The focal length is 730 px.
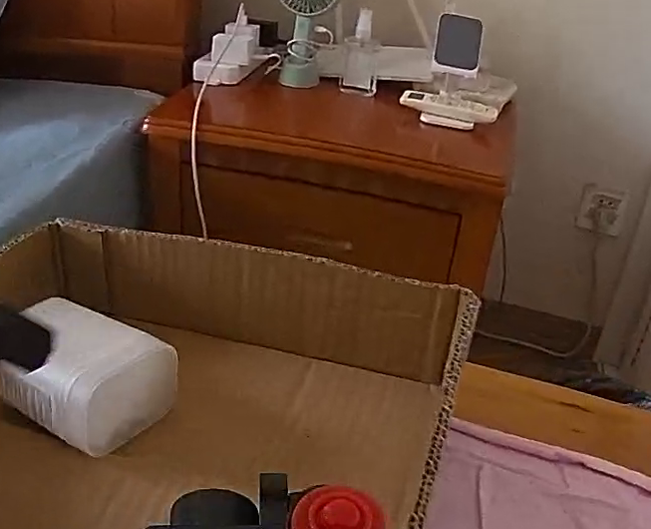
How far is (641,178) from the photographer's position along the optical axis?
1.229 m

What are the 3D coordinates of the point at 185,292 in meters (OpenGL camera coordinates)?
(-0.080, -0.016, -0.420)

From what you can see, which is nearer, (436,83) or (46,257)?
(46,257)

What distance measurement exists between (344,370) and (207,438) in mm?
94

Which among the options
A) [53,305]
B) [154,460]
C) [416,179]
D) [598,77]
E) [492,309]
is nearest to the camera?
[154,460]

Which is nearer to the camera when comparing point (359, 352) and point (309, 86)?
point (359, 352)

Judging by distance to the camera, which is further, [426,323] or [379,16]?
[379,16]

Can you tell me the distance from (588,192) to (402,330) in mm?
983

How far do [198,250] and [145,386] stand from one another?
97 mm

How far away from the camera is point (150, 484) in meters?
0.319

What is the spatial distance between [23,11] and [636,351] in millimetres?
1224

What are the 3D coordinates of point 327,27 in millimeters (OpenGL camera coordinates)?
(8, 393, -1187)

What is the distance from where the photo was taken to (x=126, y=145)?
962 mm

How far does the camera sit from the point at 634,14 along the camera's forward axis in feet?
3.620

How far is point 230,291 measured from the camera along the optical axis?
0.413 m

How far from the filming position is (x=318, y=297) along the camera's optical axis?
0.401 metres

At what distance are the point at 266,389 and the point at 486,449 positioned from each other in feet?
0.401

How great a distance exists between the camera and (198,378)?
1.291ft

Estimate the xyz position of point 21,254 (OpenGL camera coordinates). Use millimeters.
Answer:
(-171, 10, -396)

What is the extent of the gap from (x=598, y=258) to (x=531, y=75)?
36.3 cm

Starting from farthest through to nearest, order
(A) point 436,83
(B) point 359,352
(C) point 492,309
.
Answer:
(C) point 492,309 > (A) point 436,83 > (B) point 359,352

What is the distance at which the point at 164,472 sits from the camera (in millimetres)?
328

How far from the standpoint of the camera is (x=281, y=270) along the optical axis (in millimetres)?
400
